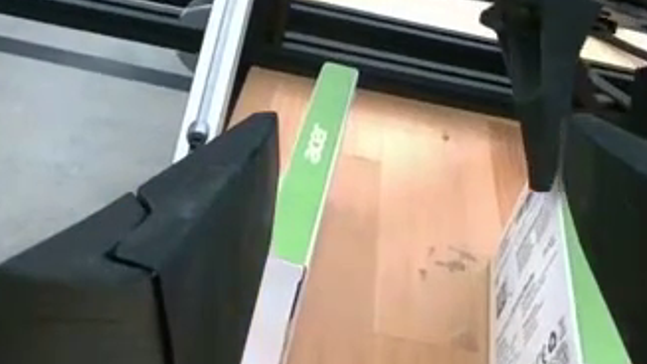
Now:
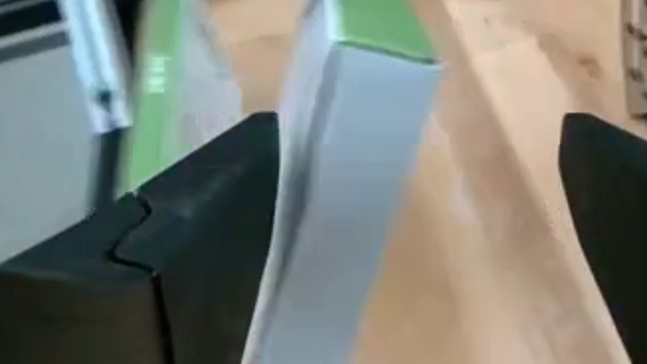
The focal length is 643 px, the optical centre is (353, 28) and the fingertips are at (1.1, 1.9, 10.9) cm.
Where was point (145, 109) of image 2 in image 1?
[297, 174]
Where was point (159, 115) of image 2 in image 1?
[313, 186]
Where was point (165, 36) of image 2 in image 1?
[327, 115]
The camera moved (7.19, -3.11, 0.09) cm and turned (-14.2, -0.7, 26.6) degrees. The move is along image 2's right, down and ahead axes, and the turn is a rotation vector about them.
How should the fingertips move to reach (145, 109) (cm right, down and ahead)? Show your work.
Match in image 1: (297, 174)
Lens distortion: small
With the camera's turn undone = (297, 174) rotated by (14.2, 0.7, -26.6) degrees = (340, 25)
Parallax in x = 340 - 145 = 195 px
Pixels from centre = 340 - 353 = -13 px
Depth = (focal length * move right - pixels from centre * move ahead) / parallax = (643 * 7.19 - (-13) * 0.09) / 195 = (4623.17 - (-1.17)) / 195 = 4624.34 / 195 = 23.7 cm
Right of the camera = (x - centre x) * depth / focal length = (145 - 353) * 23.7 / 643 = -7.7 cm
Down from the camera = (y - centre y) * depth / focal length = (109 - 28) * 23.7 / 643 = 3.0 cm
From the fingertips = (right, down, depth) - fingertips = (-7.7, 3.0, 23.7) - (1.1, 1.9, 10.9) = (-8.8, 1.1, 12.8) cm
Is that point where the fingertips would close? no
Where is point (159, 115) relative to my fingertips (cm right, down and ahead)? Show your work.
Match in image 1: (313, 186)
Lens distortion: small
With the camera's turn undone = (313, 186) rotated by (14.2, 0.7, -26.6) degrees = (359, 28)
Parallax in x = 359 - 159 = 200 px
Pixels from centre = 359 - 353 = 6 px
Depth = (focal length * move right - pixels from centre * move ahead) / parallax = (643 * 7.19 - 6 * 0.09) / 200 = (4623.17 - 0.54) / 200 = 4622.63 / 200 = 23.1 cm
Right of the camera = (x - centre x) * depth / focal length = (159 - 353) * 23.1 / 643 = -7.0 cm
Down from the camera = (y - centre y) * depth / focal length = (115 - 28) * 23.1 / 643 = 3.1 cm
From the fingertips = (right, down, depth) - fingertips = (-7.0, 3.1, 23.1) - (1.1, 1.9, 10.9) = (-8.1, 1.2, 12.2) cm
Is that point where the fingertips would close? no
